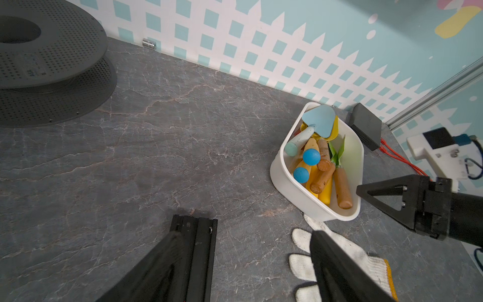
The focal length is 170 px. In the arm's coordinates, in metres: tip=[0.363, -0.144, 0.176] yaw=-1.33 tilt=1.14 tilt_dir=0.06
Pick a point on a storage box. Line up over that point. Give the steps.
Storage box: pixel (277, 172)
Spot straight below the gripper: (201, 262)
Offset right in the image ~ 0.108 m
Offset up in the image ~ 0.122 m
Image right, in the arm's axes = (cos(yaw), sin(yaw)) = (cos(-1.33), sin(-1.33)) = (0.238, -0.971)
Image up, in the arm's axes = (-sin(yaw), cos(yaw)) = (0.971, 0.238)
Move = offset right * image right + offset up * image up = 0.108 * (0.238, -0.971) + 0.122 * (0.971, 0.238) = (0.144, -0.076) m
Target = tip + move = (0.363, -0.144) + (0.144, -0.076) = (0.507, -0.220) m
Length of the move = sqrt(0.144**2 + (-0.076)**2) = 0.163 m
Lined up already (within 0.02 m)? 0.163 >= 0.02, so no
